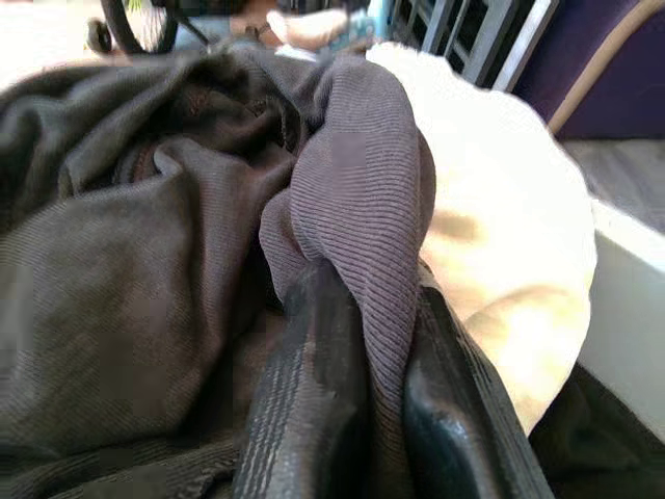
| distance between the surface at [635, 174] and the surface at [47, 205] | 1441 mm |
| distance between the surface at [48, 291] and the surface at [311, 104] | 85 mm |
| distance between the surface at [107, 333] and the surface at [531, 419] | 108 mm |
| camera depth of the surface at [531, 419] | 114 mm |
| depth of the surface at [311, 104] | 127 mm |
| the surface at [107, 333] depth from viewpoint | 86 mm |
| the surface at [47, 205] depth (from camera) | 114 mm |
